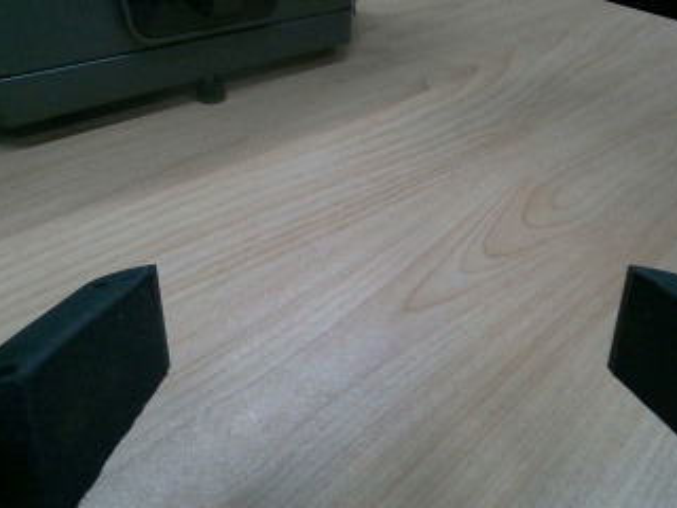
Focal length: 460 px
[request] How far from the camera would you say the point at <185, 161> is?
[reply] 0.304 m
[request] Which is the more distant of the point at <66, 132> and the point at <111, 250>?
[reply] the point at <66, 132>
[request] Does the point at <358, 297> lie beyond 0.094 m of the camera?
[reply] yes
